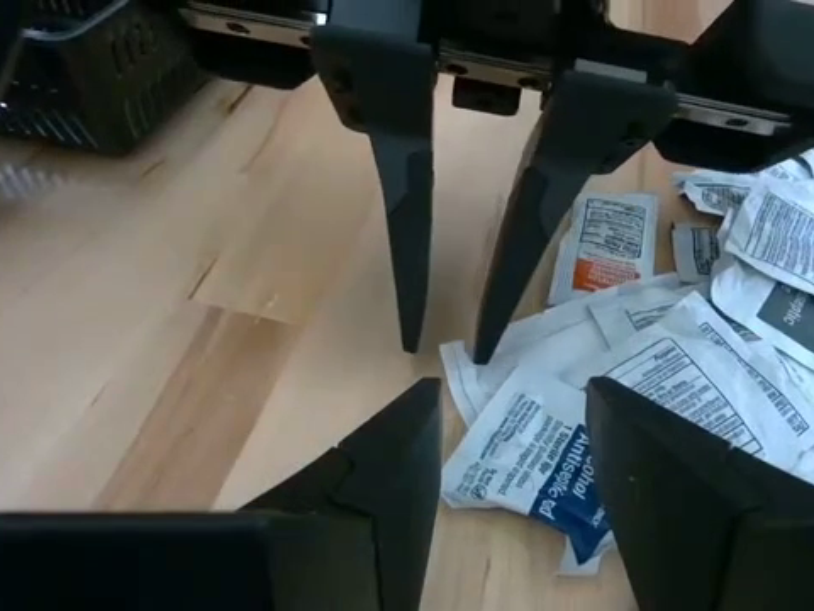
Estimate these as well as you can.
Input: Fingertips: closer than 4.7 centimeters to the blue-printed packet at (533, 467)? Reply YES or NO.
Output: YES
